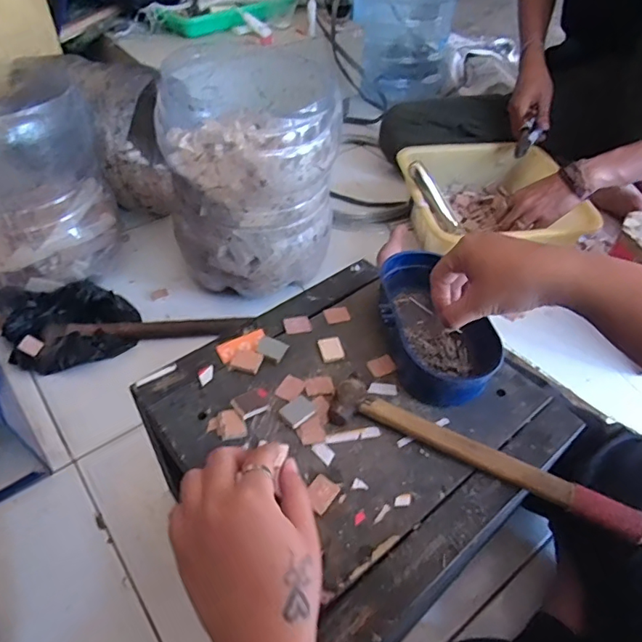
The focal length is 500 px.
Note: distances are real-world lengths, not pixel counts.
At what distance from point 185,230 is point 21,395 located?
0.309 metres

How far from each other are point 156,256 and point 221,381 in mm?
498

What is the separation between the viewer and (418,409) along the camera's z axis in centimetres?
42.7

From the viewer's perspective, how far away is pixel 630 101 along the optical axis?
0.945 meters

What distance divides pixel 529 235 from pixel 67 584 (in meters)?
0.727

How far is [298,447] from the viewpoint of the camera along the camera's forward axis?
39.6 cm

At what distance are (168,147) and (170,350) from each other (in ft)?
0.907

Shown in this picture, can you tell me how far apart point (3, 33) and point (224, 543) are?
1123 millimetres

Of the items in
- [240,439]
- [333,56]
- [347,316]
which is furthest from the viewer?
[333,56]

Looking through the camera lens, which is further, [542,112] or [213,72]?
[542,112]

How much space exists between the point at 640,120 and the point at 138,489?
104.3cm

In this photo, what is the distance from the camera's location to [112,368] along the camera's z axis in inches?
27.12

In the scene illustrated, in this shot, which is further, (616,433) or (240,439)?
(616,433)

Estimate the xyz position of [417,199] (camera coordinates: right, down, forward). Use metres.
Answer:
(0.153, -0.193, 0.802)

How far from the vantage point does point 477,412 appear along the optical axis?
1.412 ft

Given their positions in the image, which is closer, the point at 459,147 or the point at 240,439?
the point at 240,439

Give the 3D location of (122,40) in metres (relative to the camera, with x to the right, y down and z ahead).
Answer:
(-0.399, -0.564, 1.015)

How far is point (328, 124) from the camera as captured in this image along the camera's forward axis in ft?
2.092

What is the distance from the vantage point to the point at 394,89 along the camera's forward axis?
4.211ft

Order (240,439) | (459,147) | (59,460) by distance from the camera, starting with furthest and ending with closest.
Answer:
1. (459,147)
2. (59,460)
3. (240,439)

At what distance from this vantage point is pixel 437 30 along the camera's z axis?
1.221 m

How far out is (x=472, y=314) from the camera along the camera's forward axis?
373mm

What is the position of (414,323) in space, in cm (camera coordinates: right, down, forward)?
(9.0, 0.2, 48.5)
